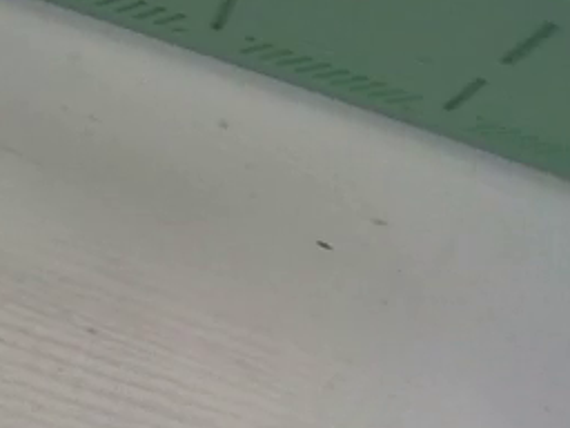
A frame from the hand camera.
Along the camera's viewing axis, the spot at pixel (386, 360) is 292 millimeters out.
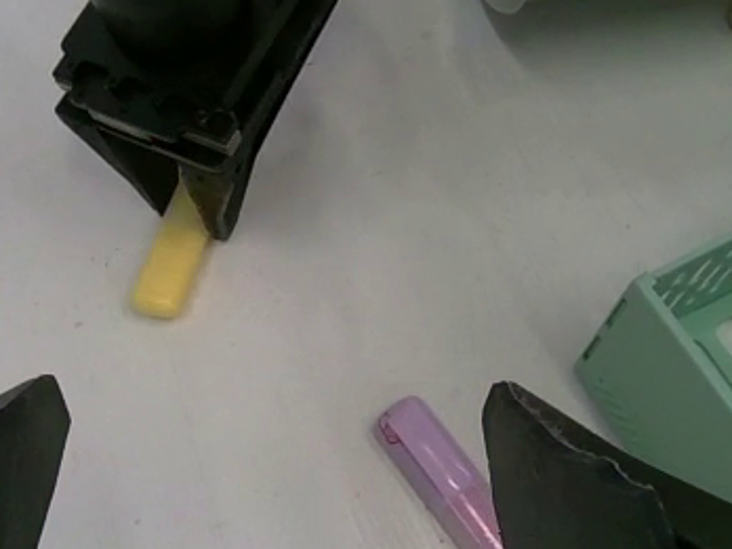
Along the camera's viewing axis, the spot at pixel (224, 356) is 363 millimeters out.
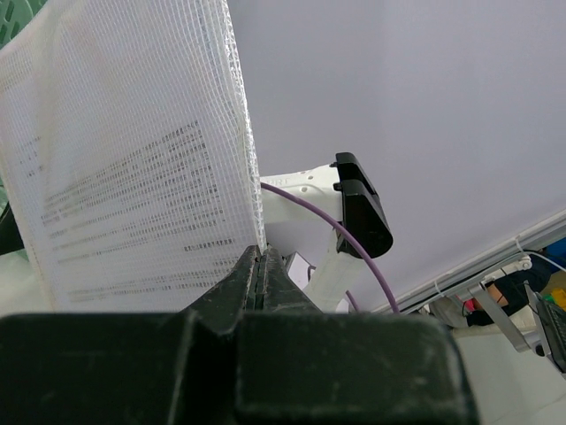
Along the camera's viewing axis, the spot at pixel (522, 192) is 718 millimeters out.
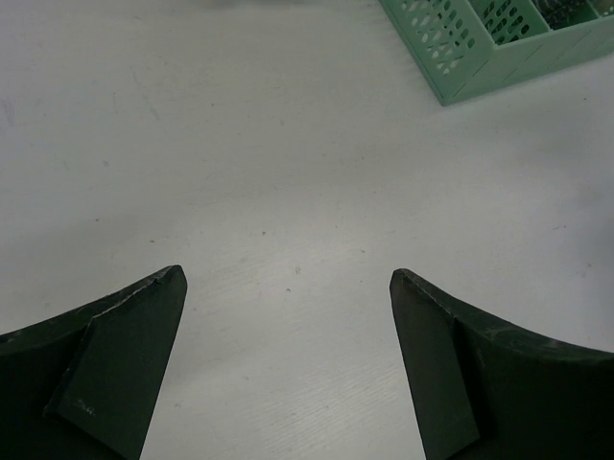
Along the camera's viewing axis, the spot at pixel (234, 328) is 309 millimeters out.
